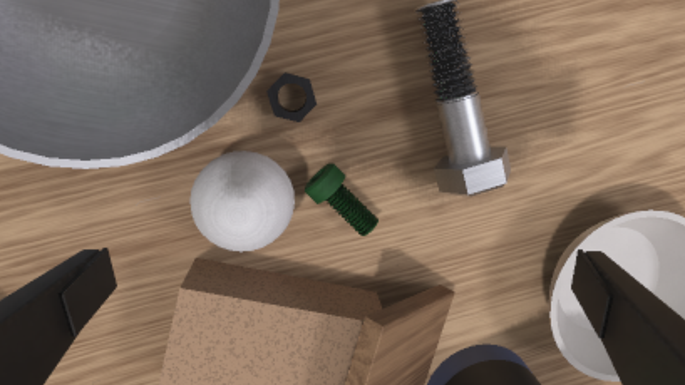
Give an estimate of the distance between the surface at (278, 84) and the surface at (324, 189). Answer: 5 centimetres
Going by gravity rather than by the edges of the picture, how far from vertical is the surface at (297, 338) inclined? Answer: 90 degrees
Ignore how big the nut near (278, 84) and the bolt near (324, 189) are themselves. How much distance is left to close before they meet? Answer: 2 centimetres
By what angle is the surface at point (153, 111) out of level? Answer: 48 degrees
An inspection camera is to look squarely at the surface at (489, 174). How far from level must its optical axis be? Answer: 90 degrees
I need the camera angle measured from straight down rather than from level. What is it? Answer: 15 degrees
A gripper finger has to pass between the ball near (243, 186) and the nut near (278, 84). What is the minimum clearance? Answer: 2 centimetres
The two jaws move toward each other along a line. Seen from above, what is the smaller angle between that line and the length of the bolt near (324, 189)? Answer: 47 degrees
